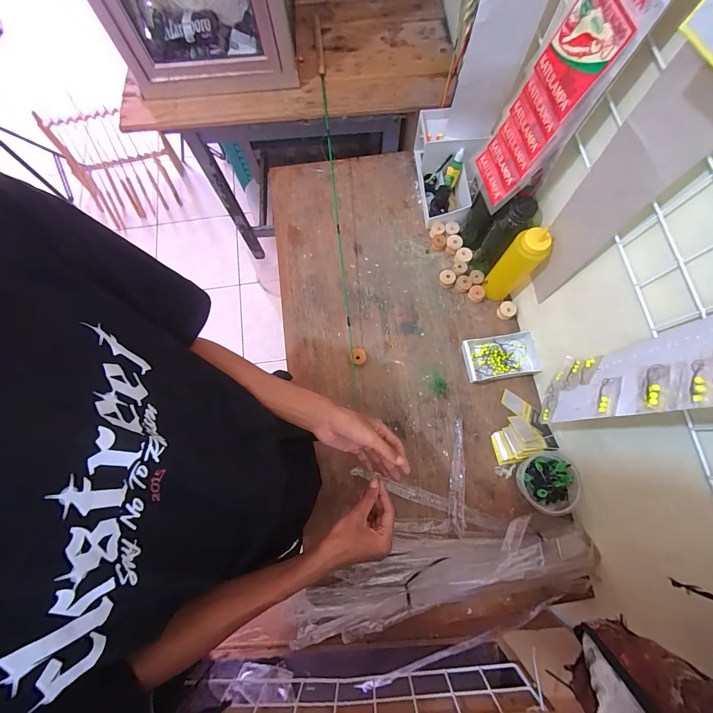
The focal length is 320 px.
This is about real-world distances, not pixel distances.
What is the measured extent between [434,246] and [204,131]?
2.021ft

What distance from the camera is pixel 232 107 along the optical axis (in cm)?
73.0

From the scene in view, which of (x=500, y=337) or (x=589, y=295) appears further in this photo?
(x=500, y=337)

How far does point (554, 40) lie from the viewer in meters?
0.41

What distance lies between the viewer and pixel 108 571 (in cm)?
21.2

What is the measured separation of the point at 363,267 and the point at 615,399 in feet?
1.69

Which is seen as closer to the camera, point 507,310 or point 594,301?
point 594,301

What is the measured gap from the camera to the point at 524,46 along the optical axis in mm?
522

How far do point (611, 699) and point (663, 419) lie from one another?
0.953ft

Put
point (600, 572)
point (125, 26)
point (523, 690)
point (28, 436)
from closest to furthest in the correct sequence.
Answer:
point (28, 436) < point (523, 690) < point (600, 572) < point (125, 26)

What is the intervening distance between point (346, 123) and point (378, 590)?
95.7cm

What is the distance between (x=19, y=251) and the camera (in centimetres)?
21.2

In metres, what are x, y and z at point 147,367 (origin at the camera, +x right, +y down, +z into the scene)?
(-0.181, 0.009, 0.279)

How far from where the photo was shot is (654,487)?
43.4 centimetres

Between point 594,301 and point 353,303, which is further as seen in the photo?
point 353,303

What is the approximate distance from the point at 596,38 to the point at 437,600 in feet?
2.56

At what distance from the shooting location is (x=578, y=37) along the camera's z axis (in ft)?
1.25

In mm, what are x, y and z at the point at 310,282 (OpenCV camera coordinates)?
(-102, -166, 720)

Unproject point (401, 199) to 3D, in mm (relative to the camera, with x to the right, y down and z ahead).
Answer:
(106, -371, 762)

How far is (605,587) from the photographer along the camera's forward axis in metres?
0.52

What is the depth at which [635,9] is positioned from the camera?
32.8 cm

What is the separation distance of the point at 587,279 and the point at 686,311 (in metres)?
0.16

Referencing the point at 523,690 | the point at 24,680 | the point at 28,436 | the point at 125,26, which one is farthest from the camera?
the point at 125,26
